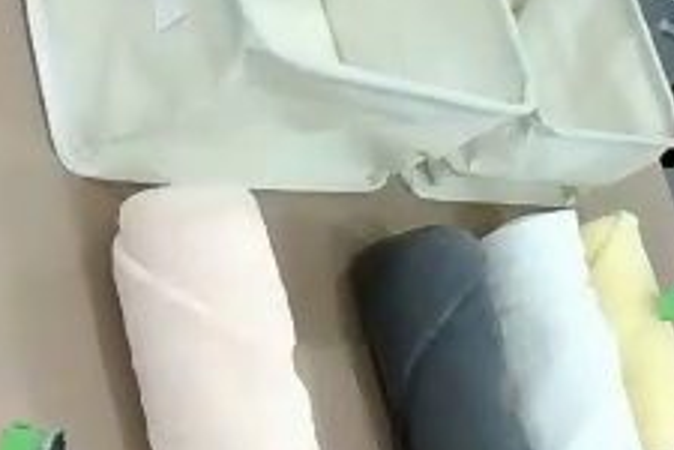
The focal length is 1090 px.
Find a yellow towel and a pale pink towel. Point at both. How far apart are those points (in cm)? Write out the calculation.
Yellow towel: at (639, 292), depth ~ 90.6 cm
Pale pink towel: at (199, 286), depth ~ 48.8 cm
Difference in the image plane ~ 31.9 cm
Depth difference = 90.6 - 48.8 = 41.8 cm
Total distance = sqrt(difference in the image plane**2 + depth difference**2) = sqrt(31.9**2 + 41.8**2) = 52.6 cm
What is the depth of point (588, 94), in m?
0.98
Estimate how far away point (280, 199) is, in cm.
65.2
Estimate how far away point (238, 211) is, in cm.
51.7
